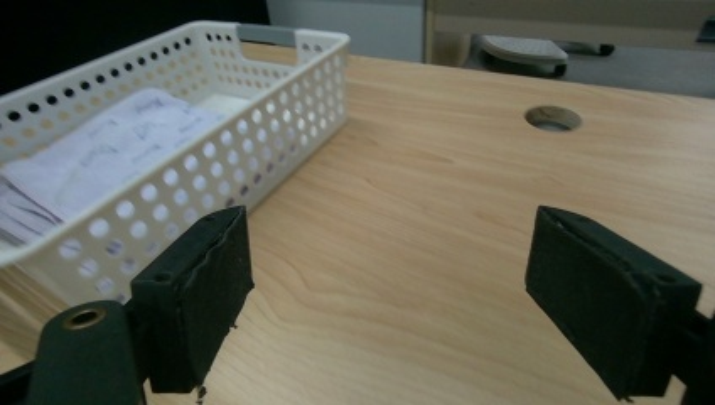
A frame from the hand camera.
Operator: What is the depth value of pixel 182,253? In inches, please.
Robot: 2.8in or so.
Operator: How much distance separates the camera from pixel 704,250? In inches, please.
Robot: I'd say 8.6in.
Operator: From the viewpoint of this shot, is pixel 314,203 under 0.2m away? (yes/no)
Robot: No.
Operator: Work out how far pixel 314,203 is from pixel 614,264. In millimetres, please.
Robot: ~232mm
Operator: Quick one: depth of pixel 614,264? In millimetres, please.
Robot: I'd estimate 68mm.
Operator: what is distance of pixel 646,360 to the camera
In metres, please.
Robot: It's about 0.063m away.
